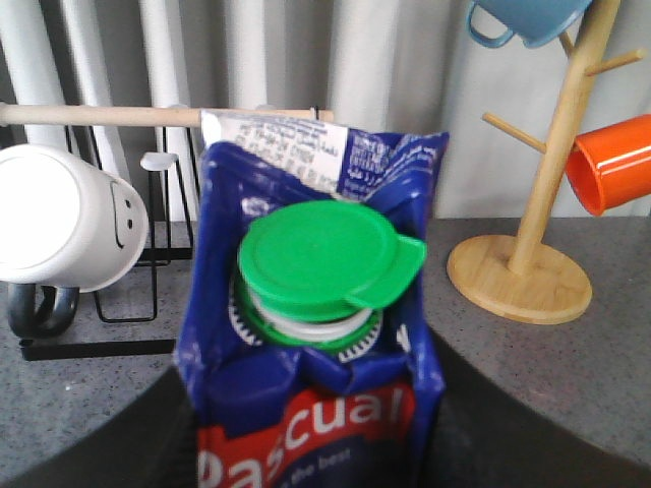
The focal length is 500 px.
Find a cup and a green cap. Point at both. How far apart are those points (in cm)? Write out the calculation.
Cup: at (608, 163), depth ≈ 40.5 cm
Green cap: at (321, 259), depth ≈ 8.7 cm
Gap across the image ≈ 23.5 cm
Depth gap = 40.5 - 8.7 = 31.8 cm
Straight-line distance = √(gap across the image² + depth gap²) = √(23.5² + 31.8²) = 39.5 cm
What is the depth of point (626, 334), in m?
0.42
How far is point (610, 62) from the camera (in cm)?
35.7
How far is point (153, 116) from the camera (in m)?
0.36
